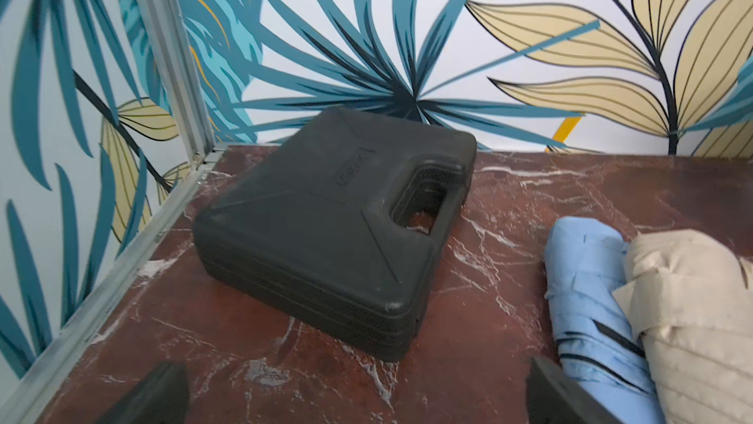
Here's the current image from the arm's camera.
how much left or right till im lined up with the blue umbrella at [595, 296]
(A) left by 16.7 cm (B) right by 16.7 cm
B
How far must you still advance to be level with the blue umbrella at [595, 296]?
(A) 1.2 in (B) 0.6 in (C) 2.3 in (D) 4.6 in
D
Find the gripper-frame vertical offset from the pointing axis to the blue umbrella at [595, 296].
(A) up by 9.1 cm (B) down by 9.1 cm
B
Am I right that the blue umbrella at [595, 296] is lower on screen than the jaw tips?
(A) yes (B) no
B
